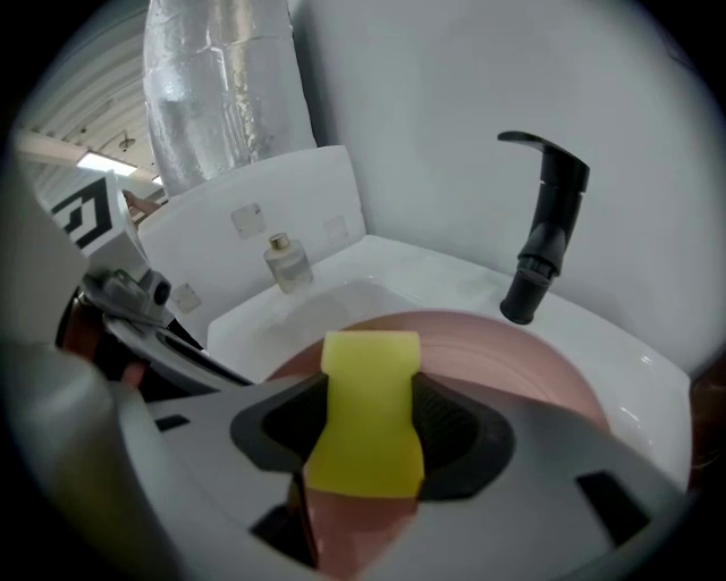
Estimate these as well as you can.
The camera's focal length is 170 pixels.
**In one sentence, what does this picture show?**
It shows a wide-angle view of a gripper holding a yellow block above a white sink that has a pink dish in it and a black faucet.

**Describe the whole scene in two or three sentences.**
A gripper with dark finger pads holds a yellow sponge-like block over a white sink, with a pink round dish in the basin. A black faucet stands on the right side of the sink, and a small clear bottle with a gold-coloured cap sits on the left. Behind the sink are a plain pale wall and a shiny silver foil-wrapped column, with a ceiling light visible at the upper left.

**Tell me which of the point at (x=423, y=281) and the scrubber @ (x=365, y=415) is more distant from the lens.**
point at (x=423, y=281)

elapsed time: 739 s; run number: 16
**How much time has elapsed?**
The elapsed time is 739 s.

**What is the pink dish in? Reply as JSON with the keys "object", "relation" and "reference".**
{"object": "pink dish", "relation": "in", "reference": "white sink"}

